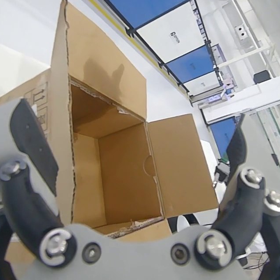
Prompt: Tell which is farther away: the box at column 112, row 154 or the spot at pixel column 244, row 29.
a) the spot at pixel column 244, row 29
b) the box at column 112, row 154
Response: a

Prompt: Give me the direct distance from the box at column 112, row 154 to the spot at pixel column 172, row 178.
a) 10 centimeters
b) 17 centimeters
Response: b

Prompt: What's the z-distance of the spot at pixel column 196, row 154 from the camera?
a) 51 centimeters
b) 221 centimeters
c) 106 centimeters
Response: a

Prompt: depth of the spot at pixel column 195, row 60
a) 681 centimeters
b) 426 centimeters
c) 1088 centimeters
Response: b

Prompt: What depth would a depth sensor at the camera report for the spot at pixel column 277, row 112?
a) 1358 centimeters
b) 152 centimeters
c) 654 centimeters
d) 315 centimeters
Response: c

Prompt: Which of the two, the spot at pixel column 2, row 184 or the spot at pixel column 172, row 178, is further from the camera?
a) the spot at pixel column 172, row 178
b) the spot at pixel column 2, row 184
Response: a

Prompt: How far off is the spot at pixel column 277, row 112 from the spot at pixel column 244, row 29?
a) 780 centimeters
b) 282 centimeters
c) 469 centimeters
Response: b

